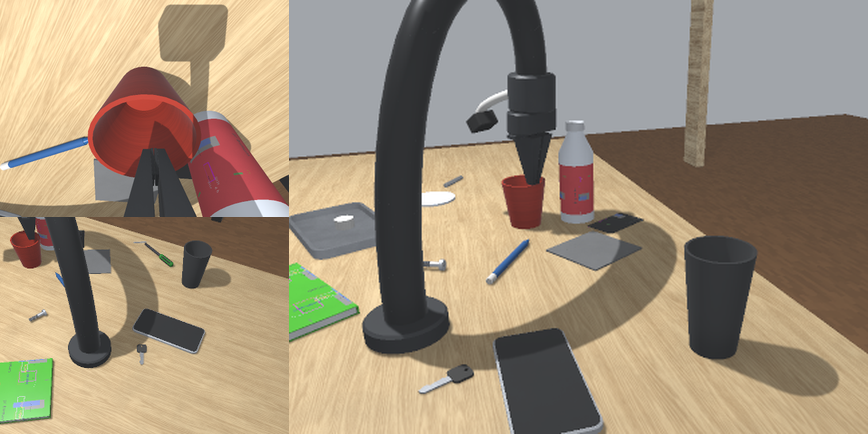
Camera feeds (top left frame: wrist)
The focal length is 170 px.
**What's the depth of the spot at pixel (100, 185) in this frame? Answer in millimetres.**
254 millimetres.

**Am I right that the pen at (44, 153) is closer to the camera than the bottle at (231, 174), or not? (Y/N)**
N.

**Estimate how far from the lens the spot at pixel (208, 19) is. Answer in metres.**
0.136 metres.

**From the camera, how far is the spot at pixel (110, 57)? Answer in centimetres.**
15.2 centimetres.

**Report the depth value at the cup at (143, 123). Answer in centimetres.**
16.5 centimetres.

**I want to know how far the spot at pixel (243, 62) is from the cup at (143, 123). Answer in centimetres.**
11.1 centimetres.

